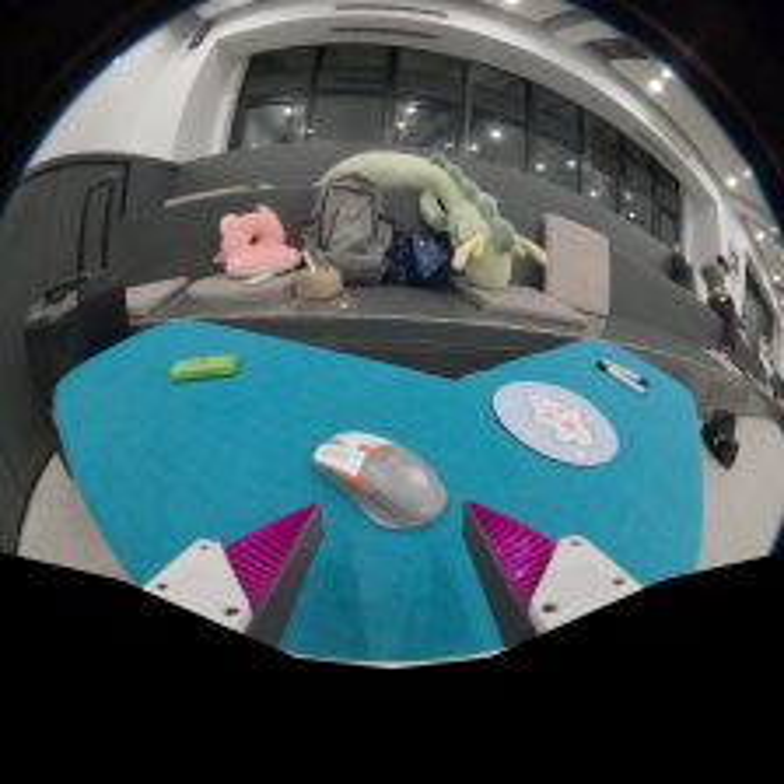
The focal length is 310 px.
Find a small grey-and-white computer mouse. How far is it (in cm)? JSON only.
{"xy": [397, 488], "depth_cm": 22.8}
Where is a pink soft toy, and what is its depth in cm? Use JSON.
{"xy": [253, 243], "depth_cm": 101.7}
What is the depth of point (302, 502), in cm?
24.0
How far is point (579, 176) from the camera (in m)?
2.197
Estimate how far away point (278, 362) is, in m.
0.476
